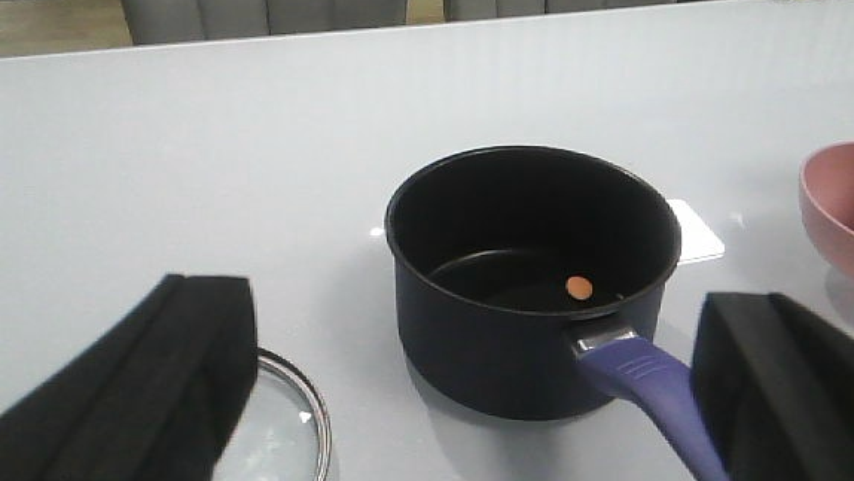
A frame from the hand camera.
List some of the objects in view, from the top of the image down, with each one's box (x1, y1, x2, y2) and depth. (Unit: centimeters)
black pot: [385, 146, 680, 420]; 52.5 cm
small orange object: [565, 275, 594, 301]; 49.4 cm

